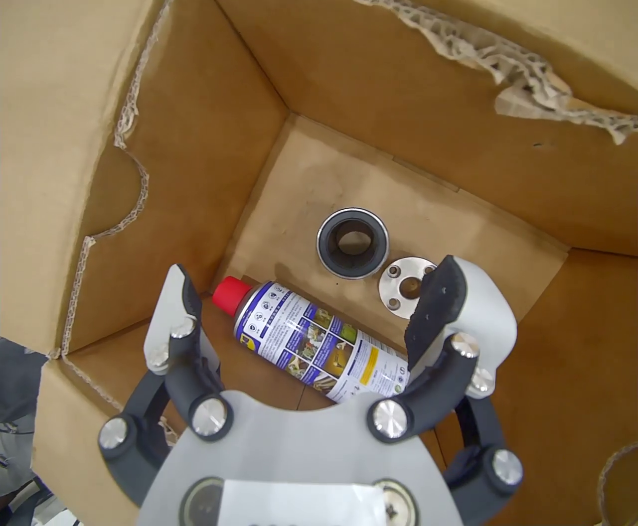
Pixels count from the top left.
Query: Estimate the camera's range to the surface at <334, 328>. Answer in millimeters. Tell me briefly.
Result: Estimated at 203 mm.
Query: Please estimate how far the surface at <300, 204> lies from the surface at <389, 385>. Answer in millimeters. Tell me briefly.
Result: Estimated: 180 mm.
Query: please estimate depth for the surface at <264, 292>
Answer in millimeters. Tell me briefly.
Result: About 210 mm.
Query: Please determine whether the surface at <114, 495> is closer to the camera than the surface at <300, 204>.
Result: yes
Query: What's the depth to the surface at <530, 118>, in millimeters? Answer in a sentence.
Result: It's 87 mm away.
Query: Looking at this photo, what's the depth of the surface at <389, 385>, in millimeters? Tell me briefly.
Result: 184 mm, roughly.
